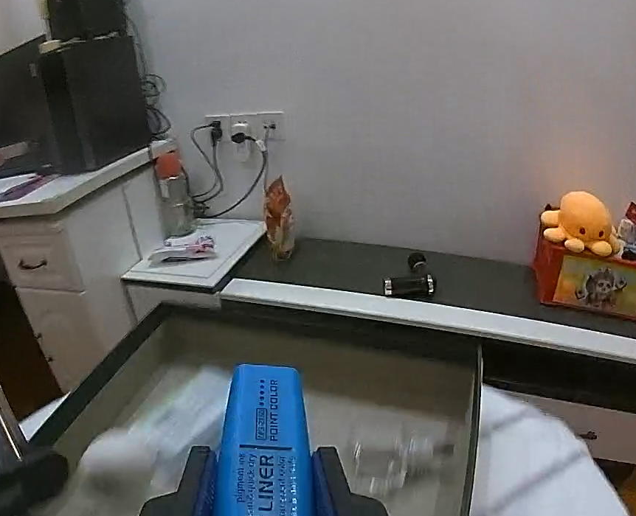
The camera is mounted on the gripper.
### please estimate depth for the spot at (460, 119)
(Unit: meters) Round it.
1.13 meters

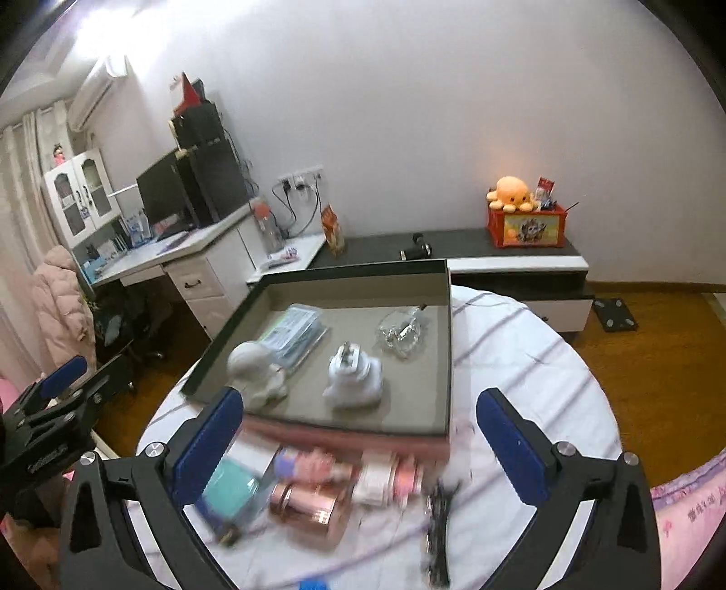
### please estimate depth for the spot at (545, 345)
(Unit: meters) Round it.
0.26 meters

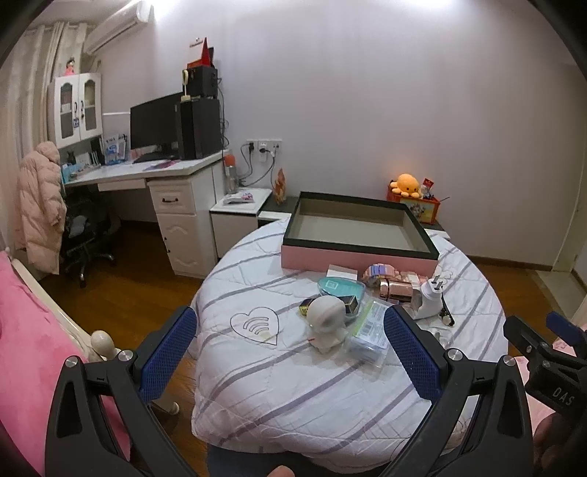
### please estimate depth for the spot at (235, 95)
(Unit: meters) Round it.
1.25 meters

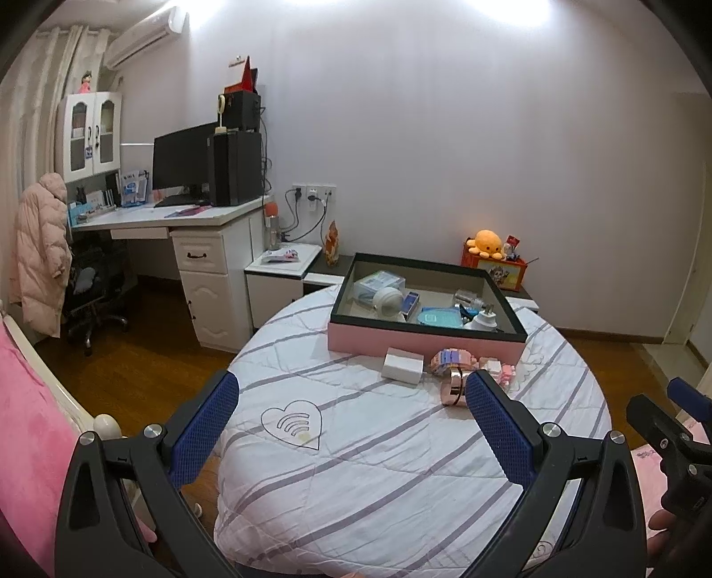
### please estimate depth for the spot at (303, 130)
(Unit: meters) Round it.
1.27 meters

